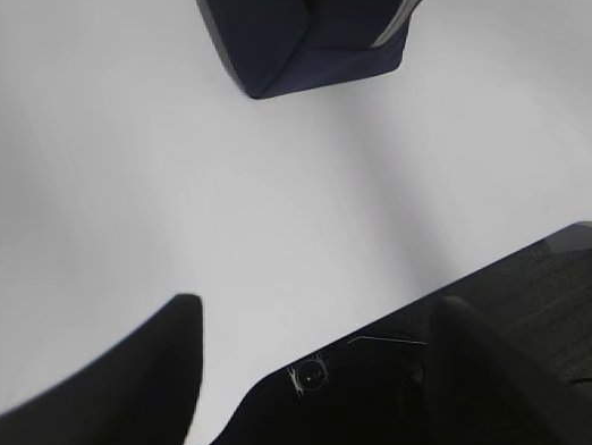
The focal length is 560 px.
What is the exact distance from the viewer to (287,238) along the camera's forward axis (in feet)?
1.338

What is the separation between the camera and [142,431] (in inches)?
3.47

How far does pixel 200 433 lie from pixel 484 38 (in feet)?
1.285

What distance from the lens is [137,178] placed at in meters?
0.390

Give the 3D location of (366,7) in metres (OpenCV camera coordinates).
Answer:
(0.039, -0.119, 0.305)

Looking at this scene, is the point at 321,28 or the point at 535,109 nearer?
the point at 321,28

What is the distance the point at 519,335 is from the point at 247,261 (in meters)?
0.970

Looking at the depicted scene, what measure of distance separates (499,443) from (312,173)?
1.123 ft

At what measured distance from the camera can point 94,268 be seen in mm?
372

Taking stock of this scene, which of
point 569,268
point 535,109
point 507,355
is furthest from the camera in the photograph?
point 569,268

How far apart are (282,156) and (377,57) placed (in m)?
0.099

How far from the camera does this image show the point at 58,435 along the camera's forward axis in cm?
6.9

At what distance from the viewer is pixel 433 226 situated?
438 millimetres

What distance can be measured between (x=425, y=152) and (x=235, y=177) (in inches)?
6.19

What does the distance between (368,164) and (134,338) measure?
0.353m

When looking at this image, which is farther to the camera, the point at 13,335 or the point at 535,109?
the point at 535,109

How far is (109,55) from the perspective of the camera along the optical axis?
1.314ft

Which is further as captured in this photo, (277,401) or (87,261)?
(277,401)

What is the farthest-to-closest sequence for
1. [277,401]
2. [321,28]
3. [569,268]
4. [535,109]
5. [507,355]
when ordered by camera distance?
[569,268], [277,401], [535,109], [321,28], [507,355]

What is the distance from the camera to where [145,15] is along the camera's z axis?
16.24 inches

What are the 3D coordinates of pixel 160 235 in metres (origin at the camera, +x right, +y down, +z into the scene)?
(-0.093, 0.009, 0.386)

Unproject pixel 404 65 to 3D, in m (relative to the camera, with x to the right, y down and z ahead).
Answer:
(0.090, -0.130, 0.457)

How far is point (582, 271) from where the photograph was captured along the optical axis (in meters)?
1.253
